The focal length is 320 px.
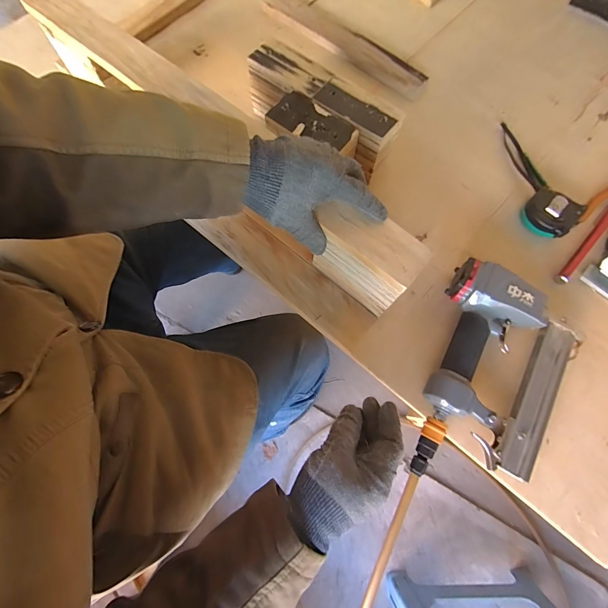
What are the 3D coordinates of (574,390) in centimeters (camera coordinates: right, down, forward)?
(35.2, 11.3, 41.9)

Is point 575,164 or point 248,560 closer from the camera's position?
point 248,560

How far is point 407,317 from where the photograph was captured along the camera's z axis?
45.0cm

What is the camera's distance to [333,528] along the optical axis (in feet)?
0.95

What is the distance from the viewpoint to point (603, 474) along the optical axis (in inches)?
15.21

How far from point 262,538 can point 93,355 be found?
244mm

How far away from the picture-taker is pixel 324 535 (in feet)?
0.95

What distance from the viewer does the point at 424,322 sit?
0.45 metres

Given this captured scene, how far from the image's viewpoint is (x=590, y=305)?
17.62 inches

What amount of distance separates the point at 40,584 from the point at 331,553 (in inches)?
35.48

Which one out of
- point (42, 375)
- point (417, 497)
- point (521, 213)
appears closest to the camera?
point (42, 375)

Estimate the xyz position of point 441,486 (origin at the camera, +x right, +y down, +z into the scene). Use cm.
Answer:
(38.5, 51.4, 90.3)

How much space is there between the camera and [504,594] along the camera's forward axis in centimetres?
75.1

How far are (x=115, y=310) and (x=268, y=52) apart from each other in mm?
433

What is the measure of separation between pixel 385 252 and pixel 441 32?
0.56 meters

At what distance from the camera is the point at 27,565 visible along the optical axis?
0.17m

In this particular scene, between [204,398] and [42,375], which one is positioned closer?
[42,375]

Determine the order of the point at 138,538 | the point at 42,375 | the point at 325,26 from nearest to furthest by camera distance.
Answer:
the point at 42,375
the point at 138,538
the point at 325,26

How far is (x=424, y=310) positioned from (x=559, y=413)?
209mm

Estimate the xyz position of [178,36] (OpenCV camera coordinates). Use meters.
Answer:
(-0.235, -0.503, 0.604)

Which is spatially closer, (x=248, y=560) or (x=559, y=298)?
(x=248, y=560)

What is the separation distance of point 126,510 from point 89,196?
0.31 metres

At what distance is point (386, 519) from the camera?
87.4 centimetres
